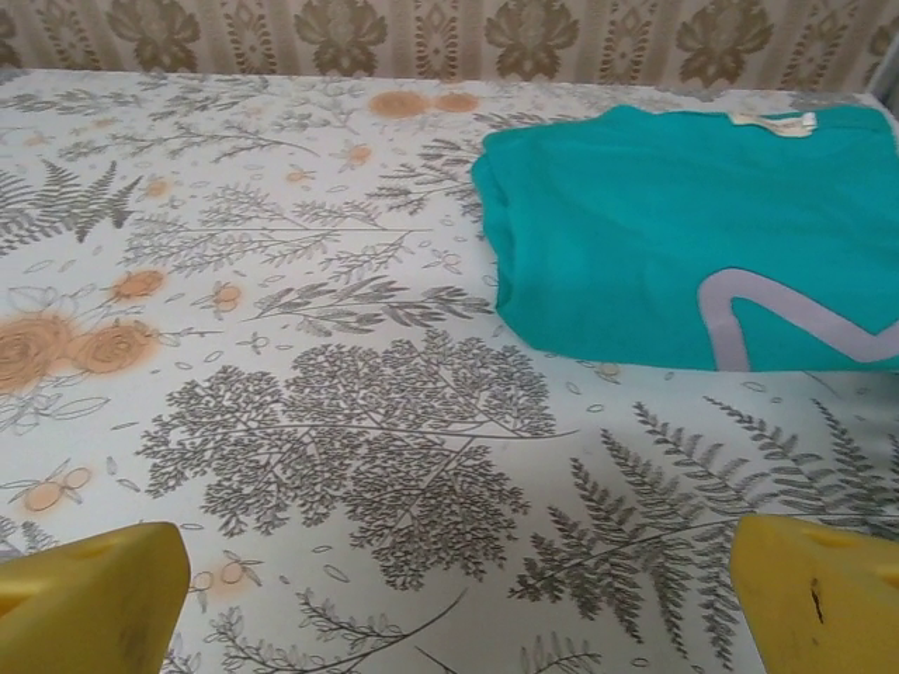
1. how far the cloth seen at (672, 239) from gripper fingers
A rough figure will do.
Roughly 17 cm
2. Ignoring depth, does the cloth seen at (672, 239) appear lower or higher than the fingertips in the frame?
Higher
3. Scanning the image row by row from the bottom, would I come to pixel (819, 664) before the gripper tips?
Yes
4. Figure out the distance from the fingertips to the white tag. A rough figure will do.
Roughly 28 cm
